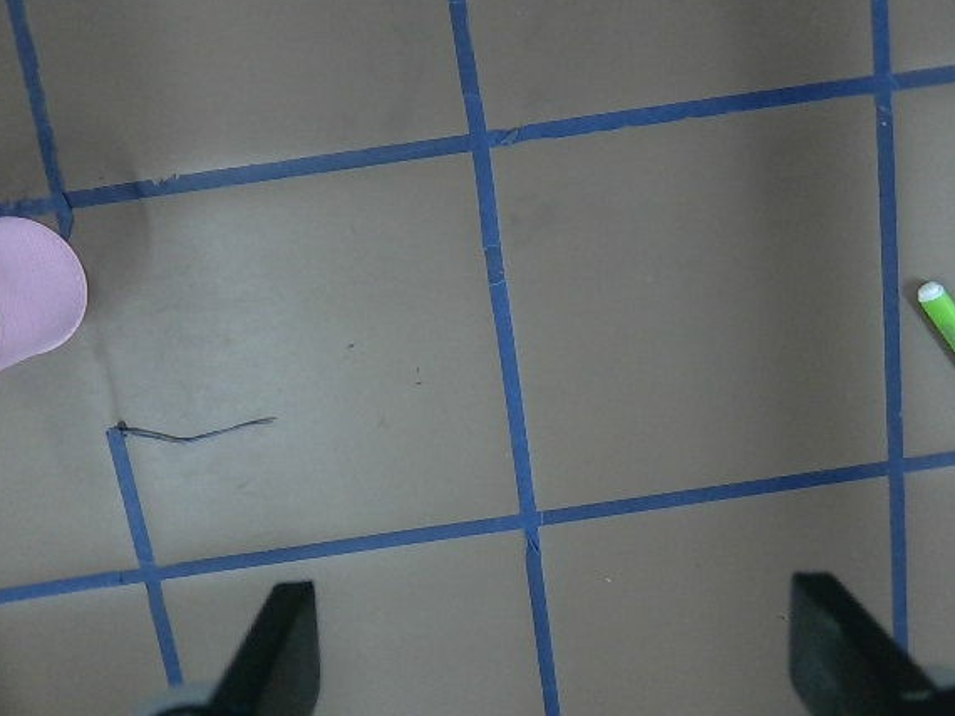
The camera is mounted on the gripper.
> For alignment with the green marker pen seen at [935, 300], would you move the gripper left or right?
Right
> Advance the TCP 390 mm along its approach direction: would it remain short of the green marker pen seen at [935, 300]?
No
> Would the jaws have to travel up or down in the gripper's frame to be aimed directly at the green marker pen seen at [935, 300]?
Up
